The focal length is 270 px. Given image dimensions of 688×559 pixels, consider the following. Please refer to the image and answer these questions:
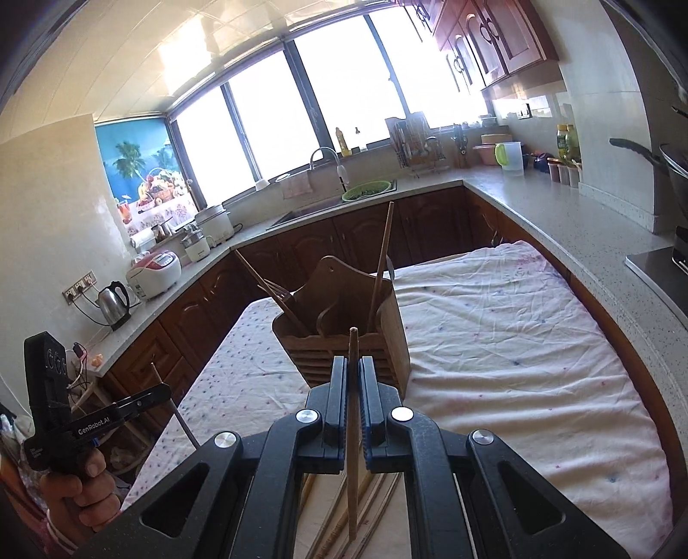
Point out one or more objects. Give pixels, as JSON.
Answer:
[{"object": "wooden chopstick", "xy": [353, 473]}]

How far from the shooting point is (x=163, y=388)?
198 millimetres

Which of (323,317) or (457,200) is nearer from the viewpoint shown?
(323,317)

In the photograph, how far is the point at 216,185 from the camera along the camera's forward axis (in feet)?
6.836

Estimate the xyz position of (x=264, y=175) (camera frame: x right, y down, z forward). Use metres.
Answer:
(-0.720, -1.018, 2.005)

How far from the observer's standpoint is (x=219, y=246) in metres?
1.743

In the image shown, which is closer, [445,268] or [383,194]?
[445,268]

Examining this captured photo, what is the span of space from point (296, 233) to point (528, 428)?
1.406m

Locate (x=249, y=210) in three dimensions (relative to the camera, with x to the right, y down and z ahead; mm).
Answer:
(-824, -696, 1990)

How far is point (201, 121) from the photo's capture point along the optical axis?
5.756ft

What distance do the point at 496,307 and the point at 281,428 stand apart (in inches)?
16.96

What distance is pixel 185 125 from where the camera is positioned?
69.85 inches

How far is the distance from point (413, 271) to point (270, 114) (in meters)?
1.971

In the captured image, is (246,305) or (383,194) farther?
(246,305)

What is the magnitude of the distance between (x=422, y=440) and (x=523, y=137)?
1.836 metres

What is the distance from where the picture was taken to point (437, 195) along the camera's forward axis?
119.7 cm

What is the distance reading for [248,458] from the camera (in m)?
0.060

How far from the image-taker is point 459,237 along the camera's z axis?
1.282m
